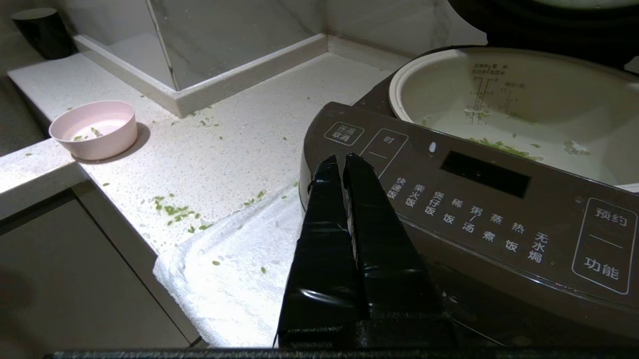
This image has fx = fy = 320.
How far is the rice cooker near (x=474, y=200) from me, looking through this camera? Report lengths in inches. -> about 6.3 inches
How far is the spot at pixel (x=46, y=295) from me, looking through this camera? Report lengths in inches. -> about 23.0 inches
How far is the spot at pixel (x=264, y=315) from me, looking through this camera? Report lengths in inches. -> about 12.2 inches
How far is the spot at pixel (x=153, y=29) from me, looking through this camera? Report lengths in inches. -> about 19.9 inches
How far is the spot at pixel (x=448, y=194) from me, looking through this camera? Report lengths in inches. -> about 6.4 inches
How far is the spot at pixel (x=195, y=289) from me, looking through this camera? Report lengths in inches. -> about 13.0 inches
Report the point-to-point distance between the rice cooker near (x=474, y=200) and the spot at pixel (x=46, y=295). Report lengths in inches. -> about 29.4 inches
The spot at pixel (x=487, y=314) or the spot at pixel (x=333, y=76), which one's closer? -> the spot at pixel (x=487, y=314)
